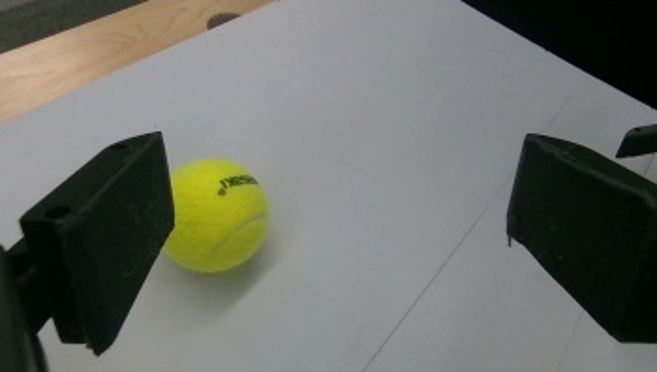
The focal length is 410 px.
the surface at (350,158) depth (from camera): 12.8 inches
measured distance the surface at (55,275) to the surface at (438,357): 9.2 inches
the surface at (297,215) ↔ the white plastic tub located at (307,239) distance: no white plastic tub in view
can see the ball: true
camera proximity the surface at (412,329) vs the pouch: not in this picture
